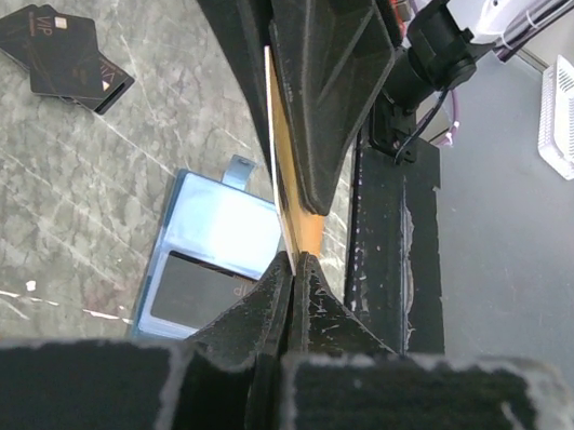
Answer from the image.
A vertical line starts at the photo's centre and slides sideways. To reach a side edge without ever crossing the dark card at x=63, y=55, which way should it slide, left or right?
Answer: Right
Pushing the dark card at x=63, y=55 rightward: does that bring it nearer the image centre?
Answer: Yes
